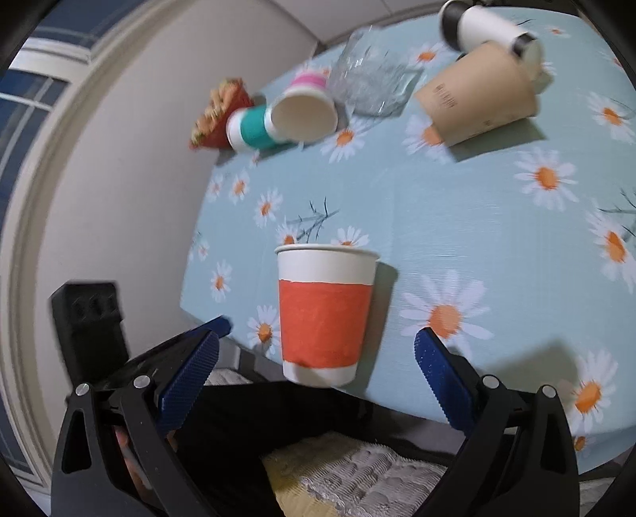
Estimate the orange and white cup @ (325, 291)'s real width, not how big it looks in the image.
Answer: The orange and white cup @ (325, 291): about 5.9 cm.
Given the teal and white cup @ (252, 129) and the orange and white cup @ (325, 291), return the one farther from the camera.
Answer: The teal and white cup sits farther back.
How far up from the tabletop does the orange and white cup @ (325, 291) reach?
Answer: It's 7.0 cm tall.
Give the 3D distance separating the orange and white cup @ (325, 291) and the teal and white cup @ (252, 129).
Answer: 25.8 cm or so.
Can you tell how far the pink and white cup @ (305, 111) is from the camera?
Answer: 23.0 cm or so.
